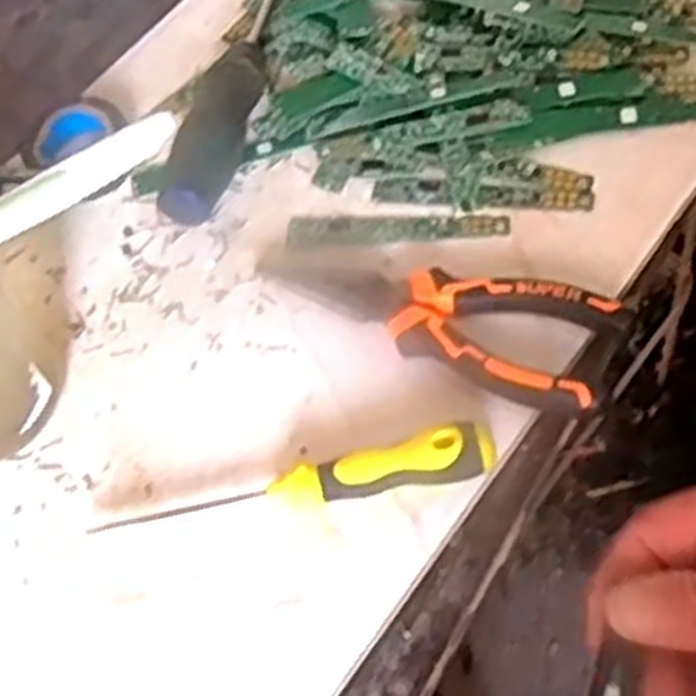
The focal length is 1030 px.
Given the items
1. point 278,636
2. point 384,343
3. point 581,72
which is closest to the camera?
point 278,636

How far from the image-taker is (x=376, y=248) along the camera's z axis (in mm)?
450

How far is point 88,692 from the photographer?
368 millimetres

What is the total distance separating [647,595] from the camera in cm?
33.2

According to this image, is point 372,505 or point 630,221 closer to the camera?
point 372,505

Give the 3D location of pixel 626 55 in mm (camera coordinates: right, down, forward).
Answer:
(132, -139, 483)

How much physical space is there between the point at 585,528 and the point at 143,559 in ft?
1.677

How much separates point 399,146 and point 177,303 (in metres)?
0.124

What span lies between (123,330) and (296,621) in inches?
6.03

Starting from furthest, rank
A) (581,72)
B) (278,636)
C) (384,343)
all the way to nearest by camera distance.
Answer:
1. (581,72)
2. (384,343)
3. (278,636)

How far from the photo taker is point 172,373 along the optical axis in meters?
0.438

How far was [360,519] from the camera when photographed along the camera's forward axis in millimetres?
389

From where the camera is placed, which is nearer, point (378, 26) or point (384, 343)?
point (384, 343)

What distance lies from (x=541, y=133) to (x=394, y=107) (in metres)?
0.070

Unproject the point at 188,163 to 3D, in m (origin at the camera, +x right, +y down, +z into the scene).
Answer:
(-0.072, -0.083, 0.464)

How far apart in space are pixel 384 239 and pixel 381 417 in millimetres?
86

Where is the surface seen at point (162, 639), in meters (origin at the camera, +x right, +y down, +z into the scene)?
(-0.067, 0.106, 0.377)

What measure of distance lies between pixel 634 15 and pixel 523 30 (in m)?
0.057

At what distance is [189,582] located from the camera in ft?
1.268

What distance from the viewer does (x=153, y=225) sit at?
47.9 cm

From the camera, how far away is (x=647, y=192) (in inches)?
17.66

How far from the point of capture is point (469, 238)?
0.450 metres
